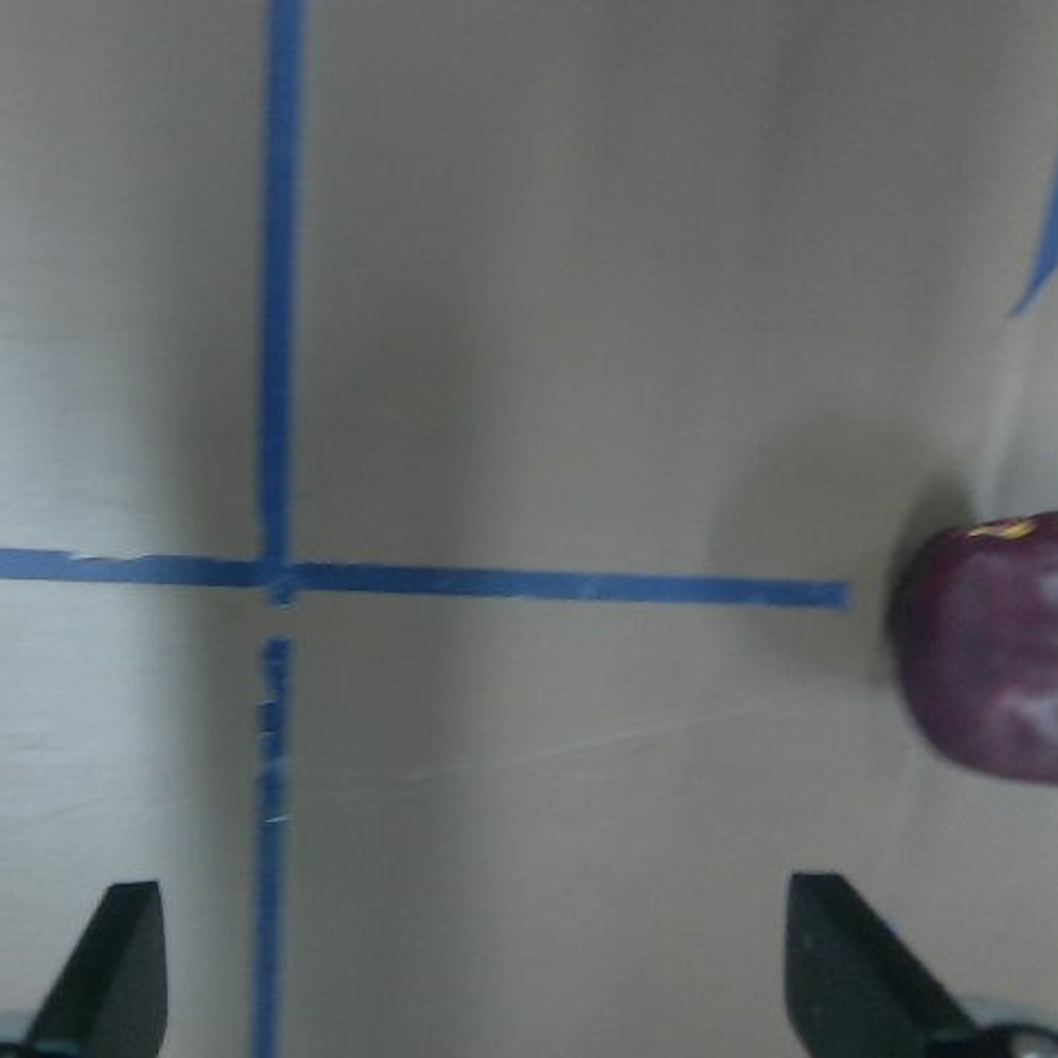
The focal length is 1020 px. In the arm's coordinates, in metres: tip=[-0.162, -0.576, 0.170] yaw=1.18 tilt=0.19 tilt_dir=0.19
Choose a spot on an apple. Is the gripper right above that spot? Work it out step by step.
Apple: pixel (988, 622)
Spot straight below the gripper: (372, 564)
Gap right in the picture ≈ 0.182 m
Gap up in the picture ≈ -0.013 m
Picture right, in the arm's axes = (cos(yaw), sin(yaw)) = (cos(1.18), sin(1.18)) = (0.381, 0.925)
Picture up, in the arm's axes = (-sin(yaw), cos(yaw)) = (-0.925, 0.381)
Move = gap right × picture right + gap up × picture up = 0.182 × (0.381, 0.925) + (-0.013) × (-0.925, 0.381) = (0.081, 0.163) m
Target = tip + move = (-0.162, -0.576) + (0.081, 0.163) = (-0.081, -0.413) m
Distance to move = √(0.081² + 0.163²) = 0.182 m
Lined up (within 0.02 m)? 0.182 ≥ 0.02, so no
